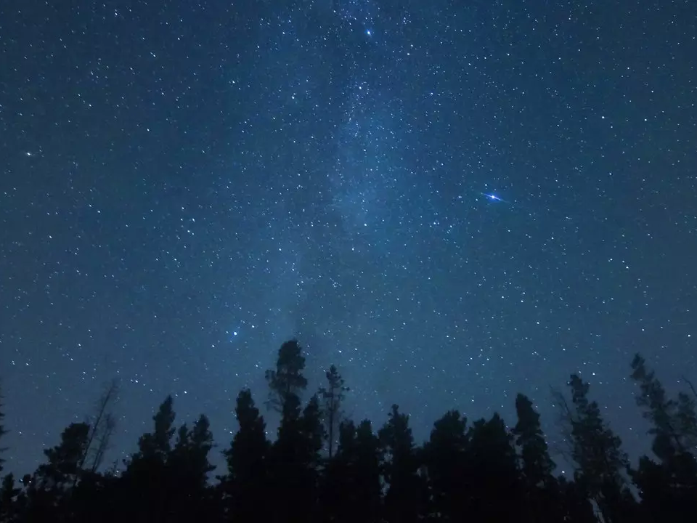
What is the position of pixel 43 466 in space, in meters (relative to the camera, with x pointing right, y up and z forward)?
(-18.39, -12.42, 32.22)

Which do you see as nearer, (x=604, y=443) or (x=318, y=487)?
(x=318, y=487)

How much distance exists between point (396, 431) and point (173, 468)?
1378 cm

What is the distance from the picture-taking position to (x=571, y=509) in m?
31.3

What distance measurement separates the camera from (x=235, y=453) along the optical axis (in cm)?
3002

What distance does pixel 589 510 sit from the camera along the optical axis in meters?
31.9

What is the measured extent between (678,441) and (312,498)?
2766cm

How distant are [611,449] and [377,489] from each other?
19.2 meters

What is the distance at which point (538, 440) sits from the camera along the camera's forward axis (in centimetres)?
3482

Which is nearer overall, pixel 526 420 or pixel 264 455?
pixel 264 455

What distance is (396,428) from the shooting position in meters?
34.5

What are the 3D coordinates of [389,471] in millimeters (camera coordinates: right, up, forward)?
(2524, -12787, 31487)

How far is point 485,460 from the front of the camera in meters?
30.4

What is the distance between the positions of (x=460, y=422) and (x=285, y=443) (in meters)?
11.7

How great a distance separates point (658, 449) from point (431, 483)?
1986 centimetres

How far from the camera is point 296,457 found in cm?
2905

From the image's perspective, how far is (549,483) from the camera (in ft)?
105

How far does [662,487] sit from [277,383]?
24.8 metres

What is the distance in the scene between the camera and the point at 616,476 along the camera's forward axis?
119 feet

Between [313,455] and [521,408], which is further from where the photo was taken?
[521,408]

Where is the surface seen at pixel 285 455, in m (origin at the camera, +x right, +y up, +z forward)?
(-3.43, -10.72, 28.91)
